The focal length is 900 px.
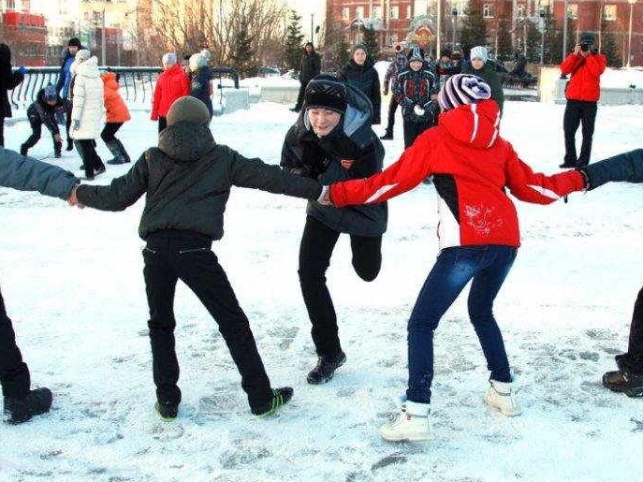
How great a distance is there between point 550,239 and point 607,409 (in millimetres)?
3752

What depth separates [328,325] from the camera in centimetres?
436

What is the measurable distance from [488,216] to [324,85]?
1.05 meters

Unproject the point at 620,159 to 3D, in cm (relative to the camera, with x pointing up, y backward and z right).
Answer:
(36, -389, 133)

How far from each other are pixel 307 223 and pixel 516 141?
10389 mm

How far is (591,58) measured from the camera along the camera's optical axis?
10219mm

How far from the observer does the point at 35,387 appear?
170 inches

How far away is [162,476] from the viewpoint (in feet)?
11.1

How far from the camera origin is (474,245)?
3.52m

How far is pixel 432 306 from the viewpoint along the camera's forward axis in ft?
11.8

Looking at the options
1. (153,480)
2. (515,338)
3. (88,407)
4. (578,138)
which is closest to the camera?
(153,480)

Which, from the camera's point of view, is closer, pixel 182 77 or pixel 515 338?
pixel 515 338

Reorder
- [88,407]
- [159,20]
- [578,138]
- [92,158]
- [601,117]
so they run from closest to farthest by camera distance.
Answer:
[88,407] < [92,158] < [578,138] < [601,117] < [159,20]

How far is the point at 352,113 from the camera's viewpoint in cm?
413

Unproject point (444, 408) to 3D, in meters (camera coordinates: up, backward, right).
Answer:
(-0.75, -3.99, 0.55)

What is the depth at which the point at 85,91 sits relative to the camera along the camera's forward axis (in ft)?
35.7

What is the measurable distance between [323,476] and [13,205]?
23.1ft

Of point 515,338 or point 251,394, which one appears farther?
point 515,338

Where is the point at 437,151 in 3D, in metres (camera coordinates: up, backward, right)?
(0.36, -3.56, 0.47)

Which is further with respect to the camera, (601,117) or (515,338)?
(601,117)

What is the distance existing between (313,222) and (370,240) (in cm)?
29

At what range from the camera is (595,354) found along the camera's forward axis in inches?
183

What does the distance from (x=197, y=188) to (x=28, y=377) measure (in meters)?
1.13
